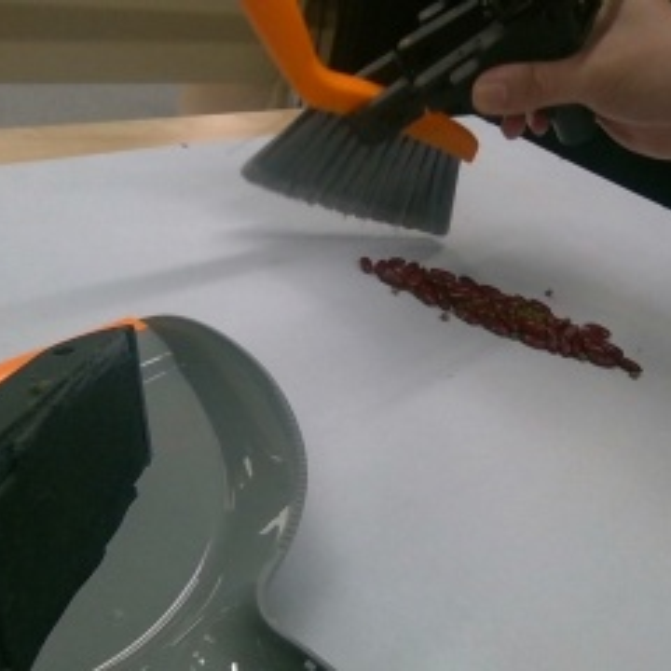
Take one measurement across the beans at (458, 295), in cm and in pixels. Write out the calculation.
Real span ≈ 17.3 cm
Endpoints: (361, 260), (637, 361)
Span in pixels = √((637 - 361)² + (361 - 260)²) = 294 px
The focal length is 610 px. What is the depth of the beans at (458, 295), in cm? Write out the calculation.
Distance from the camera = focal length × real span / span in pixels = 610 × 17.3 / 294 = 35.9 cm
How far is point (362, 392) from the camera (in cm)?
27.8
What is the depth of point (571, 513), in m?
0.248
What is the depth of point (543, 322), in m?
0.363
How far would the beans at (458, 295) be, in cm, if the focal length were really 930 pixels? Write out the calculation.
Distance from the camera = focal length × real span / span in pixels = 930 × 17.3 / 294 = 54.7 cm
